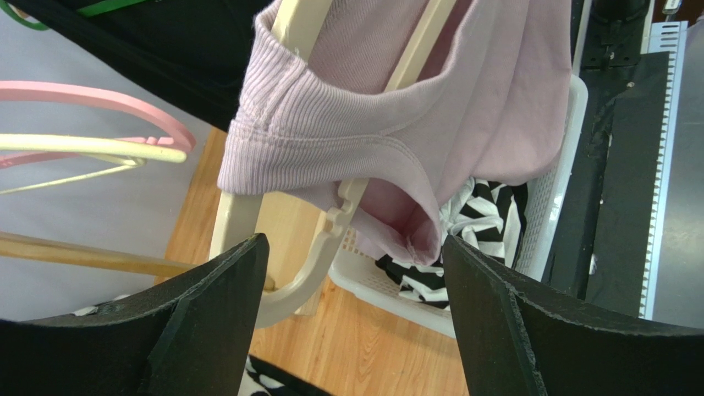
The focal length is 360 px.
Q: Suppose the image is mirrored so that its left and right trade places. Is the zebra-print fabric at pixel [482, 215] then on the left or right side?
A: left
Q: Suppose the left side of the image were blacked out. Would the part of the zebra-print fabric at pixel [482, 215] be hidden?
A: no
